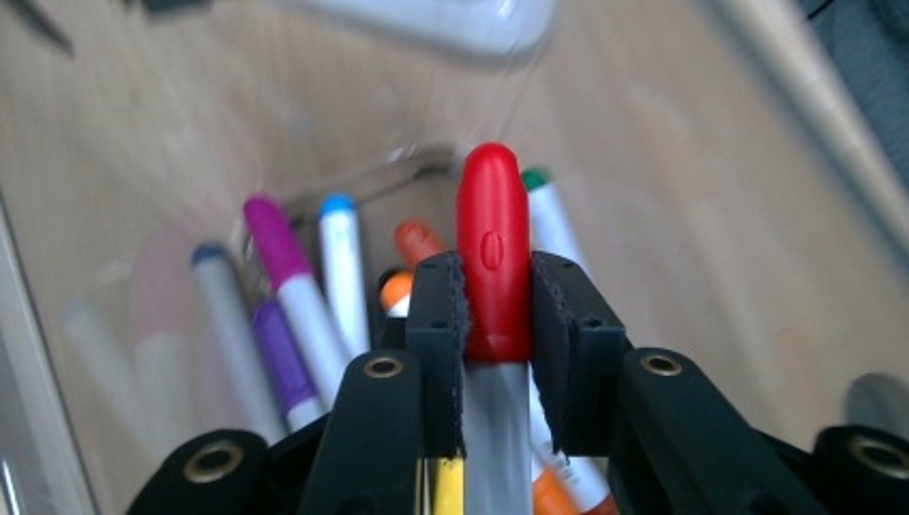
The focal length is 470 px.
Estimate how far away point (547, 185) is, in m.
0.195
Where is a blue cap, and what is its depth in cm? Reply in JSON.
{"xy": [339, 202], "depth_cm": 20.0}
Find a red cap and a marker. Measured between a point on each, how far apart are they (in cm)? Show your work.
Red cap: at (494, 219), depth ≈ 9.3 cm
Marker: at (311, 320), depth ≈ 17.7 cm
Difference across the image ≈ 6.9 cm
Depth difference = 17.7 - 9.3 = 8.4 cm
Total distance = sqrt(difference across the image^2 + depth difference^2) = sqrt(6.9^2 + 8.4^2) = 10.9 cm
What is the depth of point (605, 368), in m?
0.069
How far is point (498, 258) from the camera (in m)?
0.092
